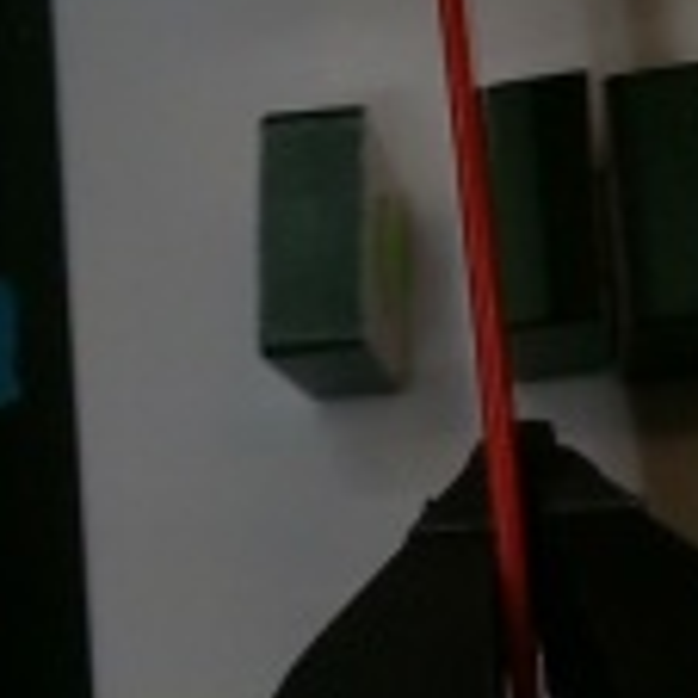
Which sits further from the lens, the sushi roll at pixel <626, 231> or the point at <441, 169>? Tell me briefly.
Probably the point at <441, 169>.
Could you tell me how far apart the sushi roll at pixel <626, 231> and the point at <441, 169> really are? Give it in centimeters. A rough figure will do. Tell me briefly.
~6 cm
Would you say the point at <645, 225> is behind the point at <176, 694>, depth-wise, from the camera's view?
No.
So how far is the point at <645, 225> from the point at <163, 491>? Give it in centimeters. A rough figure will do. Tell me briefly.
I'd say 11 cm.
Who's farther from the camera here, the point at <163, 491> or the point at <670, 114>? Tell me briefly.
The point at <163, 491> is further.
